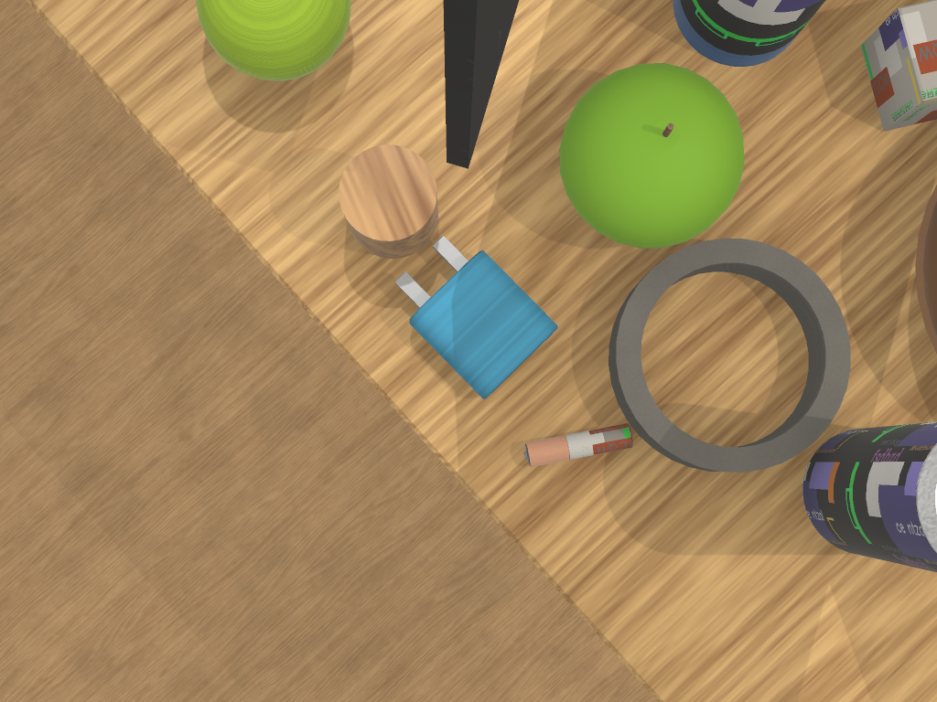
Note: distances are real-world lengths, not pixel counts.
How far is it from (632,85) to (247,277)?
0.96m

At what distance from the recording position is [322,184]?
521mm

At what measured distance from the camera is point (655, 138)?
0.45m

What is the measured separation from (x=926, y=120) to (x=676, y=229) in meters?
0.14

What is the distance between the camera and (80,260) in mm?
1373

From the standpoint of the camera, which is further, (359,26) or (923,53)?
(359,26)

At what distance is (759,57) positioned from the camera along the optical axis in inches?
20.35

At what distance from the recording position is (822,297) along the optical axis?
495 mm

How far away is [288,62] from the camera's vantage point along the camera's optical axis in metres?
0.48

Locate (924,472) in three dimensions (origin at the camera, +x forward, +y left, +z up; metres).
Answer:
(0.382, -0.145, -0.038)

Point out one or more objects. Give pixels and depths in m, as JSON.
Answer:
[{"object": "battery", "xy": [578, 445], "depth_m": 0.501}, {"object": "plug", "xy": [478, 319], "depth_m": 0.493}]

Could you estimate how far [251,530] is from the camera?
1.35m

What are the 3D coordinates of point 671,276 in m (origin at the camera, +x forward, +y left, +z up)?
(0.495, -0.083, 0.031)

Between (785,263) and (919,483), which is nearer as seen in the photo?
(919,483)

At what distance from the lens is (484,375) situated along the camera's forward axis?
1.613 feet

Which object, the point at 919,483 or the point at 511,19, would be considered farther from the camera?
the point at 511,19

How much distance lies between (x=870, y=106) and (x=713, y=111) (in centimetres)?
10.6

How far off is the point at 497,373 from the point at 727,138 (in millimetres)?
130
